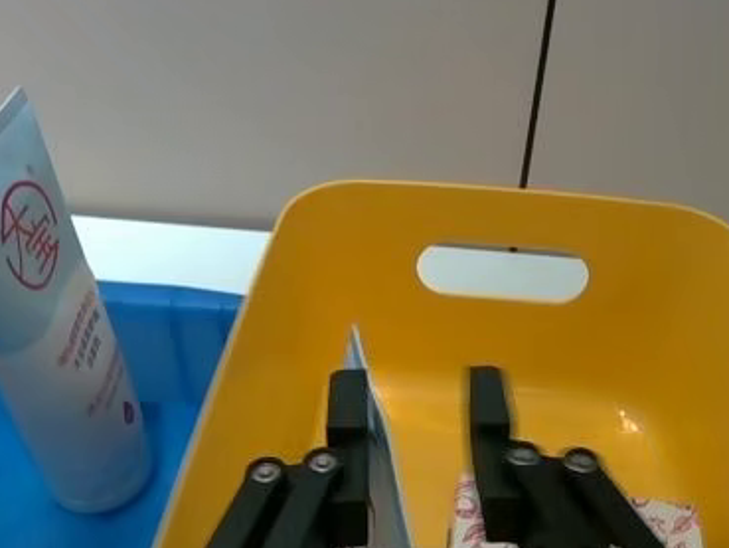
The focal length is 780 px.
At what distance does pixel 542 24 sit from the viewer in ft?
1.415

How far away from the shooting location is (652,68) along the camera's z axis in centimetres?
44.0

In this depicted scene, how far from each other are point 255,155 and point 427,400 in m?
0.202

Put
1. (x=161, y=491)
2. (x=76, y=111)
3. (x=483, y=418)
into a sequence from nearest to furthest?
(x=483, y=418) < (x=161, y=491) < (x=76, y=111)

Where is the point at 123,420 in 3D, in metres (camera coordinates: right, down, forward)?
(-0.101, 0.062, 0.327)

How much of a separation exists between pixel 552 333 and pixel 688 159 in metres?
0.169

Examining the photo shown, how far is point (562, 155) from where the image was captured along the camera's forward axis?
479 mm

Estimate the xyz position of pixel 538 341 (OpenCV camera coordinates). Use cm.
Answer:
(8.8, 3.4, 38.9)

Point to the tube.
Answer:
[374,463]

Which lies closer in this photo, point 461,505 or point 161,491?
point 461,505

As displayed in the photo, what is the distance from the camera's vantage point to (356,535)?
0.486ft

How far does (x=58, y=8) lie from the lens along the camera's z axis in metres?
0.456

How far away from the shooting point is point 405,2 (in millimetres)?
431

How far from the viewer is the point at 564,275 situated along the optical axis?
0.497m

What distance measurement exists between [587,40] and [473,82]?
68 mm

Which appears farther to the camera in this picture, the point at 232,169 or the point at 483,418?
the point at 232,169

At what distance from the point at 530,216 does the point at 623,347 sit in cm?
8.9

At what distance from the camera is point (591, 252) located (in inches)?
13.99
